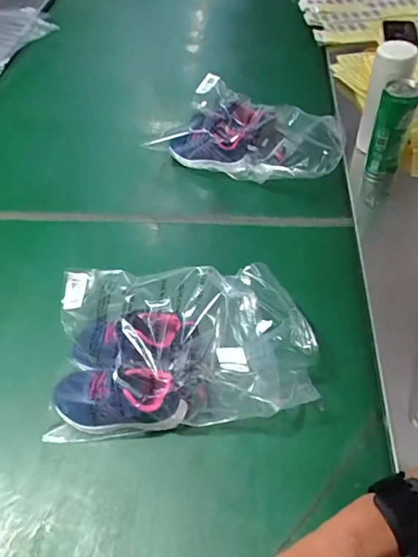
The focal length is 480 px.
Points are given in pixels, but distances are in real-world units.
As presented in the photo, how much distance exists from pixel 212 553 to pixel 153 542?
0.061 m

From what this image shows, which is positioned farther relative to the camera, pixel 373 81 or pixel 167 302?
pixel 373 81

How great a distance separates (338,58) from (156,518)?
988mm

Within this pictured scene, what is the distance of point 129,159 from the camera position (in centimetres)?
87.6

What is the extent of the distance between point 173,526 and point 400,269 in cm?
48.6

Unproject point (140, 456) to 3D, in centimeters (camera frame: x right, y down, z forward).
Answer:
(-7.8, 20.2, 53.9)

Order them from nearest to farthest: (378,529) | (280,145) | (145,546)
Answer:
(378,529) < (145,546) < (280,145)

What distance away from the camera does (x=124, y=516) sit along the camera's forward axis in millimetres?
500

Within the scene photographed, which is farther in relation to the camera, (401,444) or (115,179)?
(115,179)

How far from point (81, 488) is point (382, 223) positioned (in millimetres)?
569

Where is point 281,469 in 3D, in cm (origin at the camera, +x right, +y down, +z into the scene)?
(8.1, 21.3, 53.1)

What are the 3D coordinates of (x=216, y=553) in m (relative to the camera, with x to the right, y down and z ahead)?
(0.008, 0.276, 0.477)

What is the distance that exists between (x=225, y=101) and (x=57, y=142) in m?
0.327

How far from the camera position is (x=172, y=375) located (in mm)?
524

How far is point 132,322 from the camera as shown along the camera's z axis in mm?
569

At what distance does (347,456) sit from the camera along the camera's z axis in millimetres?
531

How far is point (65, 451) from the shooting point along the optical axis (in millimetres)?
551

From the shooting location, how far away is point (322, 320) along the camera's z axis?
0.652 metres

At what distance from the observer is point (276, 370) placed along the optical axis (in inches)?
21.91

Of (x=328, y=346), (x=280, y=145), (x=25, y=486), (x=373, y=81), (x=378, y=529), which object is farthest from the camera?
(x=280, y=145)

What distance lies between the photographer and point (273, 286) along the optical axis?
57.7 cm

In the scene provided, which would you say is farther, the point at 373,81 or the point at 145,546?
the point at 373,81

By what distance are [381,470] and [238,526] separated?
0.168 metres
